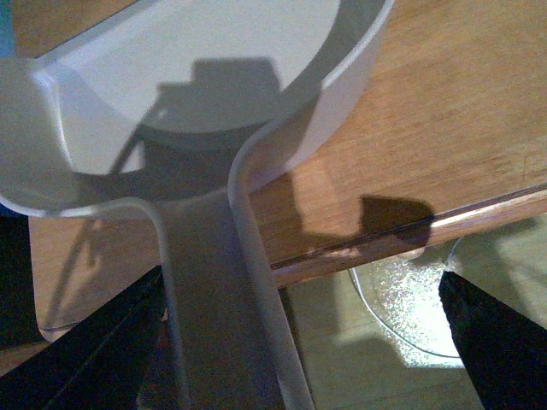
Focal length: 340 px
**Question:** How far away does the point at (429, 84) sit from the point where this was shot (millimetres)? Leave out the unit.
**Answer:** 163

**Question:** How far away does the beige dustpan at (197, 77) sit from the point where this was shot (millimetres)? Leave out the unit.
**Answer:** 199

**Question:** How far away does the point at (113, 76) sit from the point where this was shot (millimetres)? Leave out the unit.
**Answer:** 216

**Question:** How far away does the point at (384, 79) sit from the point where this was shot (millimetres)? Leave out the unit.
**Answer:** 169

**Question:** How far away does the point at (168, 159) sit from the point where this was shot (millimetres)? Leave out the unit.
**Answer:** 193

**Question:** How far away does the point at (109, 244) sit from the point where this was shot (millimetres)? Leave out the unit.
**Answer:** 195

